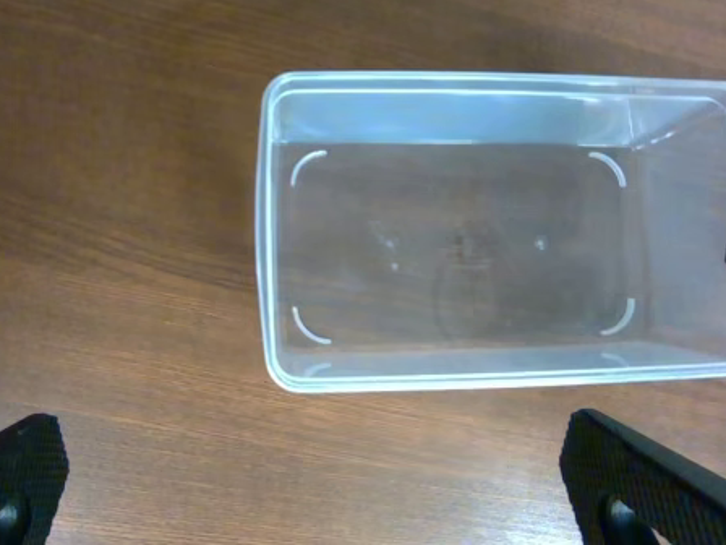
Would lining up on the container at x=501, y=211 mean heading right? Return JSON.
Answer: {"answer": true}
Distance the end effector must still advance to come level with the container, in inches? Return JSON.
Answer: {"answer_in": 12.7}
